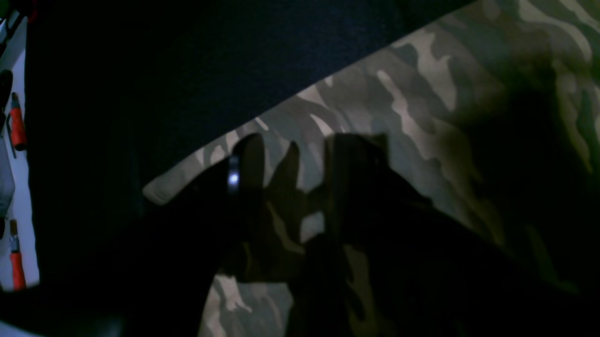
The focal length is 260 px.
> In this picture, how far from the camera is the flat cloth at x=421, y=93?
13.9 cm
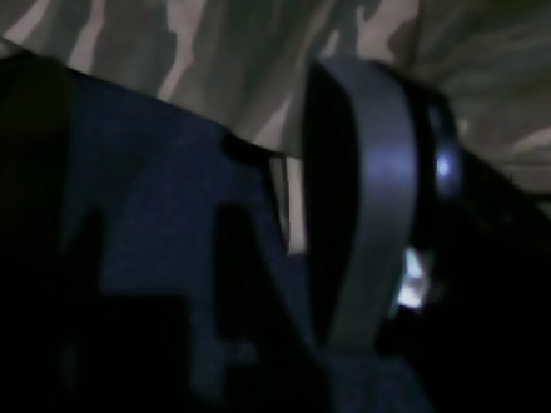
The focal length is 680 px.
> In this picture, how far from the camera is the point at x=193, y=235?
23.9 cm
